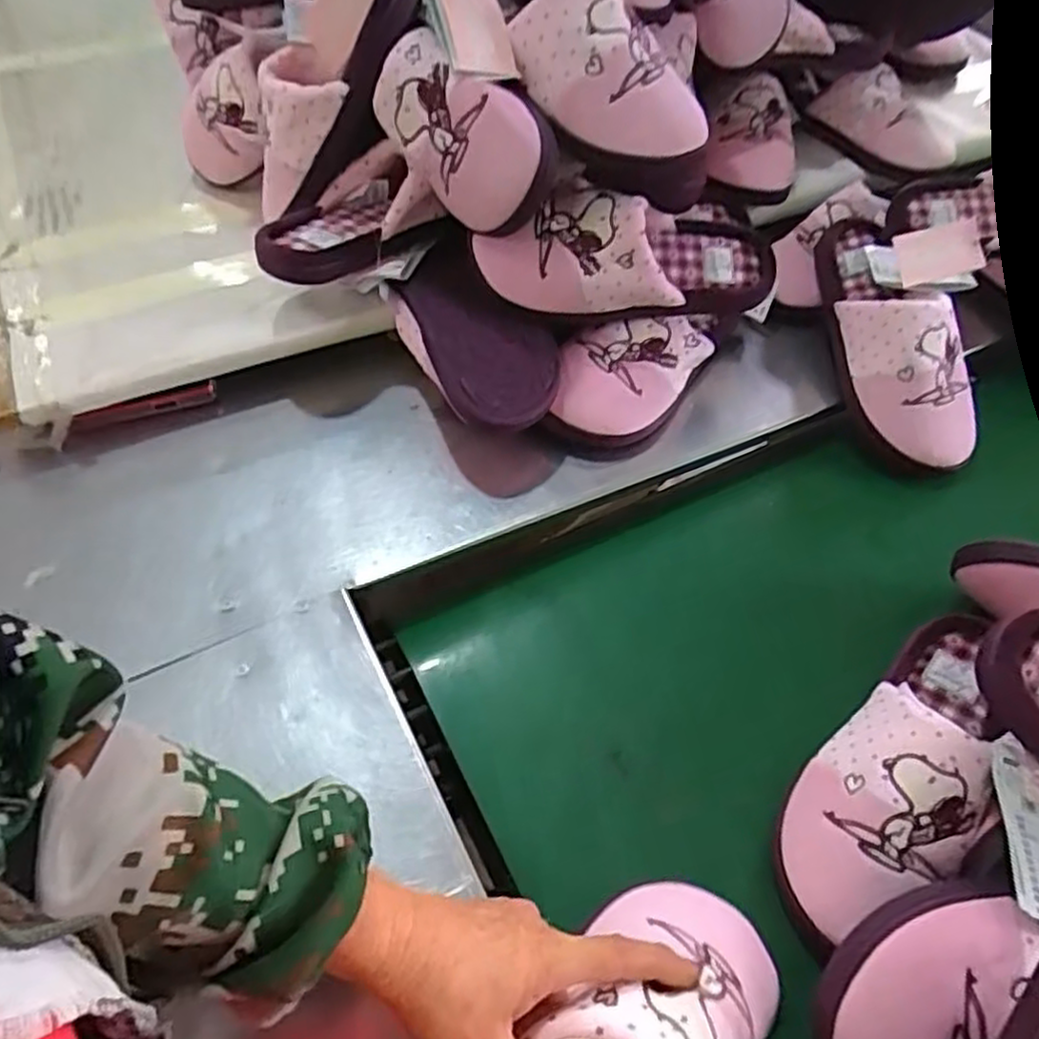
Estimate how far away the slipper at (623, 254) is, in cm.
56.8
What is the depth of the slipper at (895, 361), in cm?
61.4
